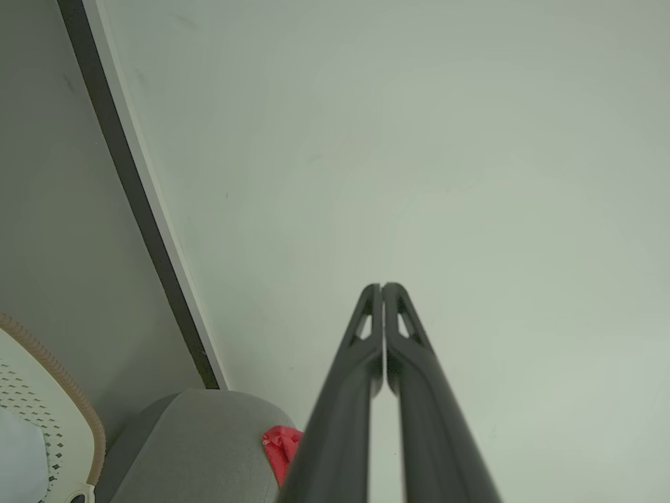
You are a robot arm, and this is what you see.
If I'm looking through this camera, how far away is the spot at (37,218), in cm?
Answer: About 54.0 centimeters.
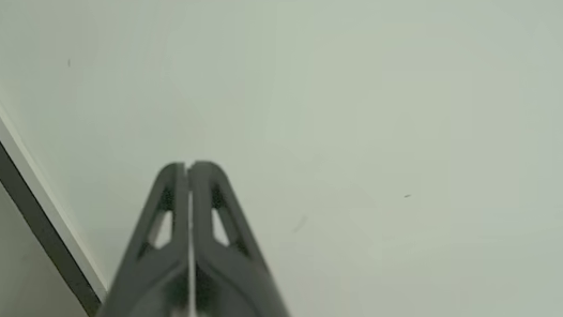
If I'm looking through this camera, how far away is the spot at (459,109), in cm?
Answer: About 74.7 centimeters.
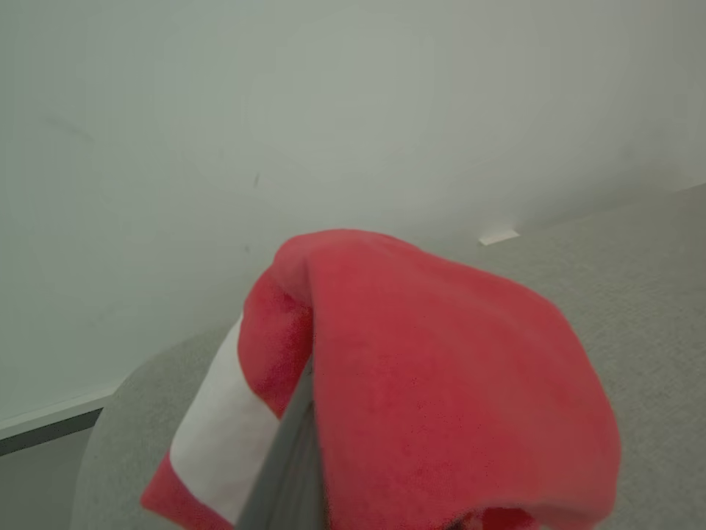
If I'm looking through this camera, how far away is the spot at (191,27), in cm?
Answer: About 32.3 centimeters.
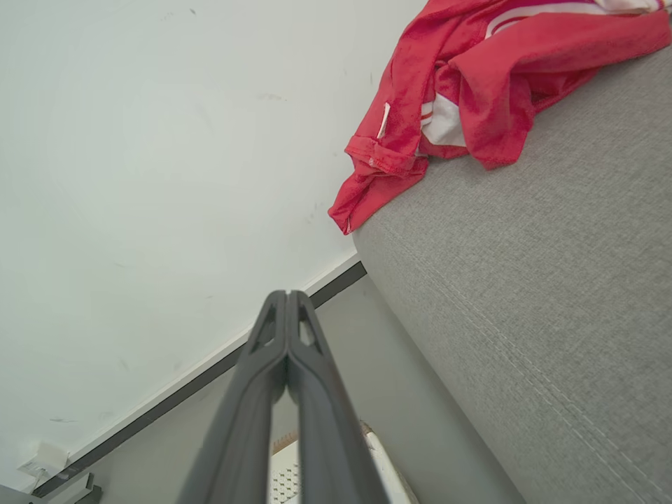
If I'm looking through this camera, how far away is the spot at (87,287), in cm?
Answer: About 64.1 centimeters.
